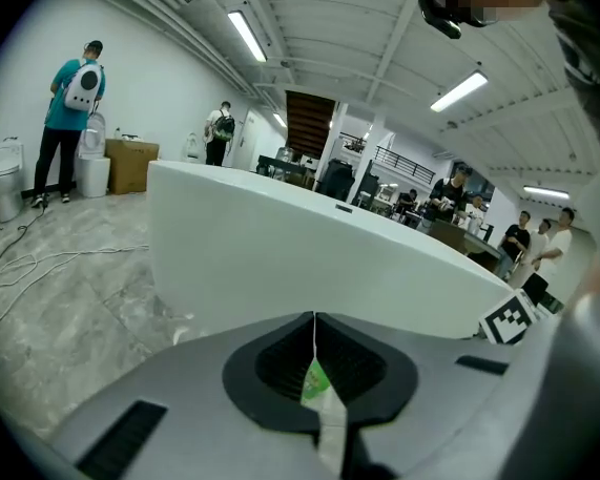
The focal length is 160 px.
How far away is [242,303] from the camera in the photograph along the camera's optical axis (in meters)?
0.458

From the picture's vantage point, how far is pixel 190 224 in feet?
1.316

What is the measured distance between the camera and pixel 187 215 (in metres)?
0.394

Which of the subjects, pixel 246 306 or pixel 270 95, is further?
pixel 270 95

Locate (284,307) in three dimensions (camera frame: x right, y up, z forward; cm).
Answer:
(-4.6, -19.1, 43.2)

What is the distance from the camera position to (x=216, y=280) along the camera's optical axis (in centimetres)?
44.8

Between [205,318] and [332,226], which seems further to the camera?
[205,318]

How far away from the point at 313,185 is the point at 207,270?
3.325 metres

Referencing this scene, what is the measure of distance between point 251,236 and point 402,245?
35.4 centimetres

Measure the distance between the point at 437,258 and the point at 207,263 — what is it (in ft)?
2.040

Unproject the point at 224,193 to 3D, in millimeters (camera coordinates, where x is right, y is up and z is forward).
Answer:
(-181, 109, 352)

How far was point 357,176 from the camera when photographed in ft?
10.319

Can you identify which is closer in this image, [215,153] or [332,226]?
[332,226]

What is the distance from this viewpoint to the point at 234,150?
172.84 inches

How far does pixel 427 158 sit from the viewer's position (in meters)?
6.478

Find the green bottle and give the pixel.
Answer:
(315, 378)

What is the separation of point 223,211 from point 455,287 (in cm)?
66.2

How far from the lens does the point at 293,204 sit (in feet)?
1.090
